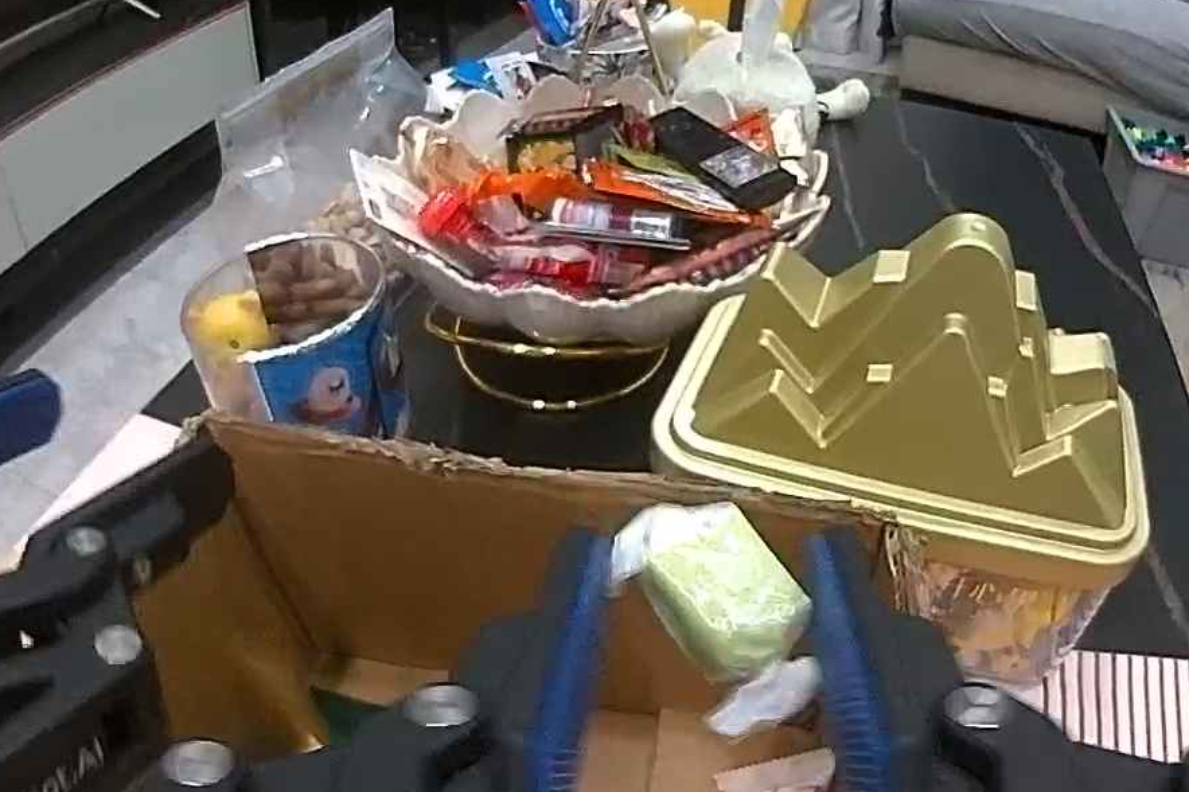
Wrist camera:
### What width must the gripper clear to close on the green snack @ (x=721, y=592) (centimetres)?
2.0

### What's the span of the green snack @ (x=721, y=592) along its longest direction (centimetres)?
2.8

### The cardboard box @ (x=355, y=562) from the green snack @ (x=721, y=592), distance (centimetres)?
21.1

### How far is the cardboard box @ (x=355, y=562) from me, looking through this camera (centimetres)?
27.6

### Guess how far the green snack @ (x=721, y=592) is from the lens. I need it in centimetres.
11.8

